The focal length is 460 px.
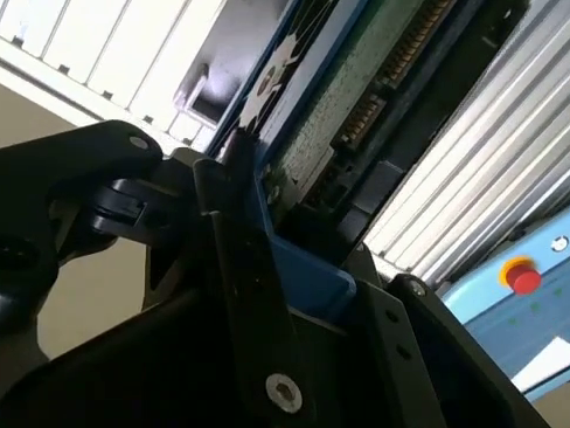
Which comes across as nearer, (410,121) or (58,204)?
(58,204)

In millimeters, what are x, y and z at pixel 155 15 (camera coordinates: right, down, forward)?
(-105, -162, 363)

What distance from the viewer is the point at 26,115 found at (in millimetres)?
397

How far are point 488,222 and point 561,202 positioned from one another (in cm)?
7.4

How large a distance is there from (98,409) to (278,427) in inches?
0.96

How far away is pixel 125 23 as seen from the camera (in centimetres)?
36.4

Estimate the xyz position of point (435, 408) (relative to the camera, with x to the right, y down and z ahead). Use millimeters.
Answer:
(26, 34, 84)

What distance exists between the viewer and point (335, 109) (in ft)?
0.402

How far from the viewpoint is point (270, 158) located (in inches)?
5.66

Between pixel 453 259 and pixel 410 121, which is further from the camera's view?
pixel 453 259

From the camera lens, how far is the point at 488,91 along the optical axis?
422 mm

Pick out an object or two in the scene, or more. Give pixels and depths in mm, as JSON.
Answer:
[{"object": "disk", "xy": [382, 67], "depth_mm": 111}]

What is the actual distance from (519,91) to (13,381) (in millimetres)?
459

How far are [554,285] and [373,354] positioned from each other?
0.496 m

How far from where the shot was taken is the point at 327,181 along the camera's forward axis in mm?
118

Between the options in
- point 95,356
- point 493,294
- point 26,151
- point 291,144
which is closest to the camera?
point 95,356

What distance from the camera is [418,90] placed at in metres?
0.110

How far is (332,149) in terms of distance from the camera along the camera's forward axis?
0.116 meters
